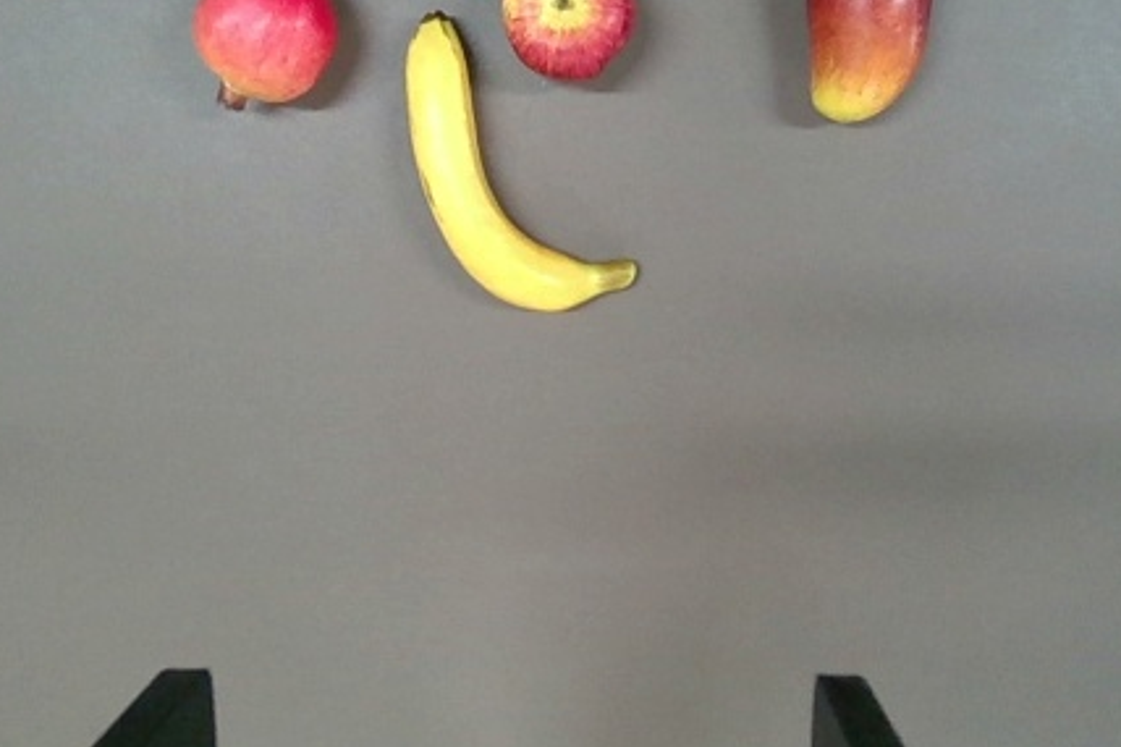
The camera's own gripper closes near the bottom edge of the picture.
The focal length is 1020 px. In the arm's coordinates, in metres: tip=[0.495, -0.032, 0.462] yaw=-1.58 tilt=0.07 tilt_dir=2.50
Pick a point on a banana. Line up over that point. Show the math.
Banana: pixel (472, 176)
Going straight down, the gripper lands at: (592, 334)
Offset right in the image ≈ -0.065 m
Offset up in the image ≈ 0.096 m
Image right, in the arm's axes = (cos(yaw), sin(yaw)) = (cos(-1.58), sin(-1.58)) = (-0.009, -1.000)
Image up, in the arm's axes = (-sin(yaw), cos(yaw)) = (1.000, -0.009)
Move = offset right * image right + offset up * image up = -0.065 * (-0.009, -1.000) + 0.096 * (1.000, -0.009) = (0.097, 0.064) m
Goal = tip + move = (0.495, -0.032) + (0.097, 0.064) = (0.592, 0.032) m
Distance to move = sqrt(0.097^2 + 0.064^2) = 0.116 m
Lined up before the move (within 0.02 m)? 0.116 >= 0.02, so no
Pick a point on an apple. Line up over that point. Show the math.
Apple: pixel (569, 9)
Going straight down, the gripper lands at: (592, 334)
Offset right in the image ≈ -0.006 m
Offset up in the image ≈ 0.182 m
Image right, in the arm's axes = (cos(yaw), sin(yaw)) = (cos(-1.58), sin(-1.58)) = (-0.009, -1.000)
Image up, in the arm's axes = (-sin(yaw), cos(yaw)) = (1.000, -0.009)
Move = offset right * image right + offset up * image up = -0.006 * (-0.009, -1.000) + 0.182 * (1.000, -0.009) = (0.182, 0.004) m
Goal = tip + move = (0.495, -0.032) + (0.182, 0.004) = (0.677, -0.028) m
Distance to move = sqrt(0.182^2 + 0.004^2) = 0.182 m
Lined up before the move (within 0.02 m)? 0.182 >= 0.02, so no
